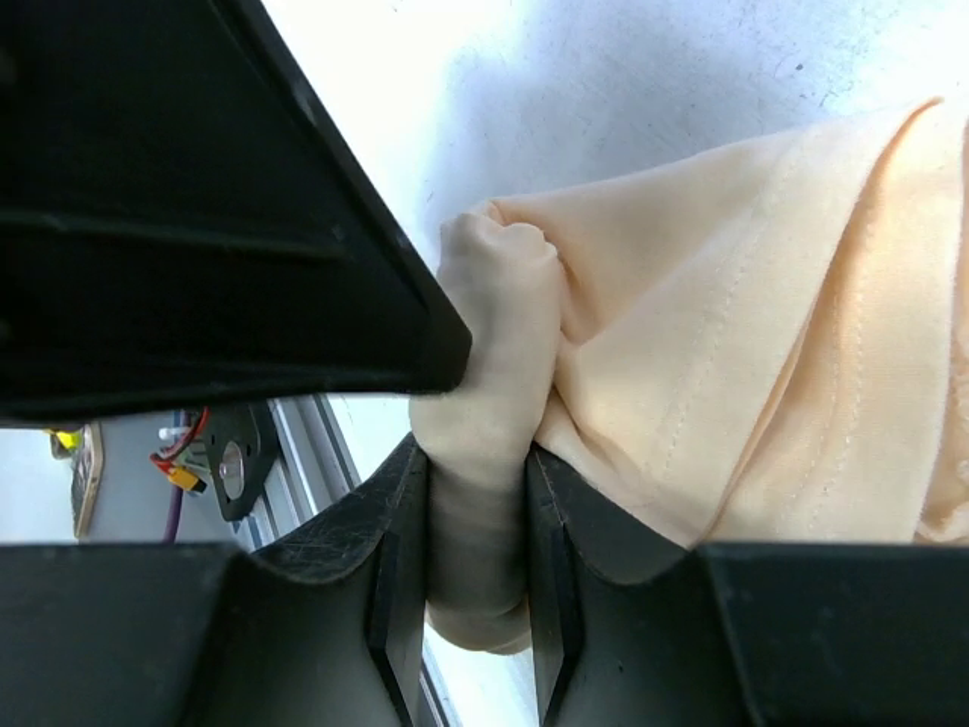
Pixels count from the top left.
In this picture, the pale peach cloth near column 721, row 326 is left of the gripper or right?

My answer: right.

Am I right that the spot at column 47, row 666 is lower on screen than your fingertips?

Yes.

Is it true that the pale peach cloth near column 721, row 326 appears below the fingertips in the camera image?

No.

